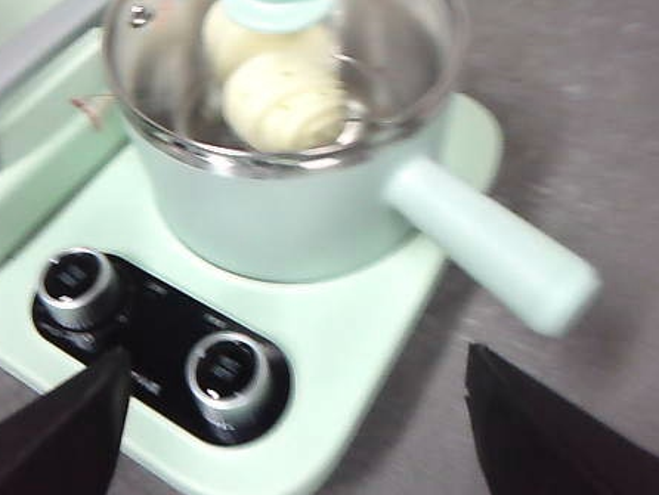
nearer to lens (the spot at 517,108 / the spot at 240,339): The spot at 240,339.
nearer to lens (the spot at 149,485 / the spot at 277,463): The spot at 277,463.
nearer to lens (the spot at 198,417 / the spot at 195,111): The spot at 198,417.
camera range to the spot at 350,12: 0.332 m.
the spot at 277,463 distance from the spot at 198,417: 0.037 m.
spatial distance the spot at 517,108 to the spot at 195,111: 0.235 m.
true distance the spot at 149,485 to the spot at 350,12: 0.250 m.
